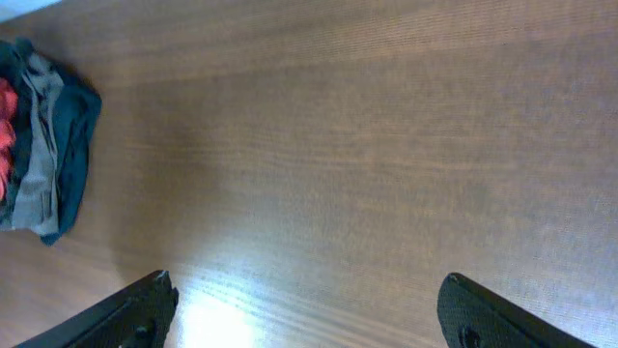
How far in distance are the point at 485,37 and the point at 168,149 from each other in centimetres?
36.4

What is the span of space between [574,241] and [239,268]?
304mm

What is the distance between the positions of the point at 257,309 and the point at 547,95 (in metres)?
0.332

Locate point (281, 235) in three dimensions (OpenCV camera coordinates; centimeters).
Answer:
(-2.6, 6.5, 32.9)

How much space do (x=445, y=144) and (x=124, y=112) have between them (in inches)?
16.65

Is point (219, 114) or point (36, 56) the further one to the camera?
point (36, 56)

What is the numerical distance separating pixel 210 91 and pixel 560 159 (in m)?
0.338

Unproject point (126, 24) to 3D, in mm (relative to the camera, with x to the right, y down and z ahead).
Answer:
(-251, -207, 434)

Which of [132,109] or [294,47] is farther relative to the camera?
[132,109]

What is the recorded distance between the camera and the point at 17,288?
0.620m

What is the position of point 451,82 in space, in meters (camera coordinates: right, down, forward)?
(0.116, -0.072, 0.250)

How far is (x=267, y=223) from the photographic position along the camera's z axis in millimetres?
336

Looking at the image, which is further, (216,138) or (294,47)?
(216,138)

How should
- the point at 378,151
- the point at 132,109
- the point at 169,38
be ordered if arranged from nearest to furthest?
the point at 378,151, the point at 169,38, the point at 132,109

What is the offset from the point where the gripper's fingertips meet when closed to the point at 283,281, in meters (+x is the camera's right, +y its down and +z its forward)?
(-0.024, 0.080, 0.235)

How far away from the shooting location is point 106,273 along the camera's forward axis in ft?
1.568

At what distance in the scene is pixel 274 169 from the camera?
13.00 inches

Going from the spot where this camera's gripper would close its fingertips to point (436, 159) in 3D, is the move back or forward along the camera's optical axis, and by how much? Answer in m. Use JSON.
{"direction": "forward", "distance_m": 0.162}

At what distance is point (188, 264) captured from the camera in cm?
39.5

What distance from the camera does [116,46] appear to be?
44.6cm

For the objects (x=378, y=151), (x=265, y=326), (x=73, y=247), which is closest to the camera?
(x=378, y=151)

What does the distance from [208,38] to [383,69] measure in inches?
8.48

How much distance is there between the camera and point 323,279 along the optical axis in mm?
308

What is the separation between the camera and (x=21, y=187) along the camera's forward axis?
446 mm

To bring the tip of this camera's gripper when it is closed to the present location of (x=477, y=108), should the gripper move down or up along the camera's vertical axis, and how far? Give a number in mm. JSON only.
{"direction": "up", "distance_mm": 85}

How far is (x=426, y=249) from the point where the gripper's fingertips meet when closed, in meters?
0.198

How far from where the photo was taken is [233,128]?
354 millimetres
